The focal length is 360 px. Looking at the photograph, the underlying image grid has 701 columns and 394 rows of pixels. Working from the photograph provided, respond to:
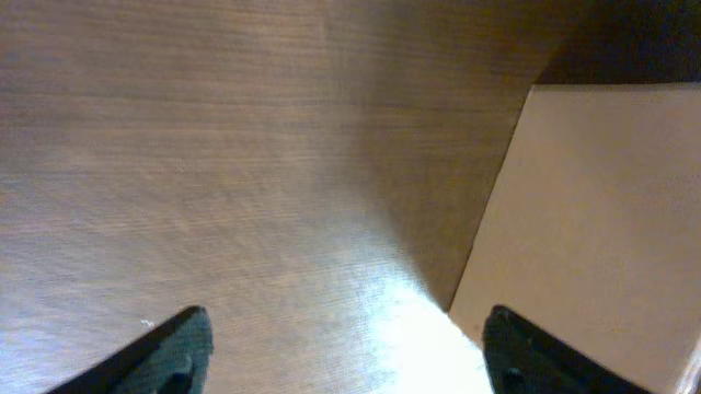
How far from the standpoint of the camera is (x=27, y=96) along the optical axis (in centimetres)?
11.8

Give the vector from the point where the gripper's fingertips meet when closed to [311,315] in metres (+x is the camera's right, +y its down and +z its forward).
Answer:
(-0.019, 0.025, 0.083)

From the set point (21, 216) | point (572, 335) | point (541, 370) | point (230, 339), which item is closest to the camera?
point (541, 370)

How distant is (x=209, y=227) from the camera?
0.150 meters

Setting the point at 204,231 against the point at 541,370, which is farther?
the point at 204,231

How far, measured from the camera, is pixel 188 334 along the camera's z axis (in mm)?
83

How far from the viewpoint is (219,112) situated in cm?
13.9

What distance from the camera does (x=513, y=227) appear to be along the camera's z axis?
7.09 inches

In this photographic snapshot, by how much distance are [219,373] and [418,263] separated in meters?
0.113

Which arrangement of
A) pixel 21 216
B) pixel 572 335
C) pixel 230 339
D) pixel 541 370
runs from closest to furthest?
pixel 541 370 < pixel 21 216 < pixel 572 335 < pixel 230 339

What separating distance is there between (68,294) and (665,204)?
226mm

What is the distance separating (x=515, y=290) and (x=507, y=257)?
16mm

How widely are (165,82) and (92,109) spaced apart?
0.087 ft

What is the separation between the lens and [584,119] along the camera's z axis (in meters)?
0.156

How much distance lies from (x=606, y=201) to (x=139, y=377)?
6.46 inches

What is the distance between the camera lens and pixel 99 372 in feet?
0.199

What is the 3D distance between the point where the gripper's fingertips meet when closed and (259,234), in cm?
7.6

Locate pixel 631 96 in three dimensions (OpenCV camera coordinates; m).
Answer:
(0.111, -0.040, 0.140)

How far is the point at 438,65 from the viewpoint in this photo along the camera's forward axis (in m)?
0.165

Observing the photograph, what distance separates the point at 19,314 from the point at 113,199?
0.186 ft

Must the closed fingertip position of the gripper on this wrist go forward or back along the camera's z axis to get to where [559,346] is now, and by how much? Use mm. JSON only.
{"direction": "back", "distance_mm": 26}

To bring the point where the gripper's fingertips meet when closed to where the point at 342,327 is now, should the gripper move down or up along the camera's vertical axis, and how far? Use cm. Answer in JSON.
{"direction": "down", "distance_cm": 3.4}

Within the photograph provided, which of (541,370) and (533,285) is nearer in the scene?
(541,370)

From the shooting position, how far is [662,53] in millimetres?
211

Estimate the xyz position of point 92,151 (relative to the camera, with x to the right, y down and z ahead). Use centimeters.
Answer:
(-9.5, -1.7, 12.8)

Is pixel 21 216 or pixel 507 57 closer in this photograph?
pixel 21 216

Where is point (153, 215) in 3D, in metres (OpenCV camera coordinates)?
(-0.079, 0.007, 0.141)
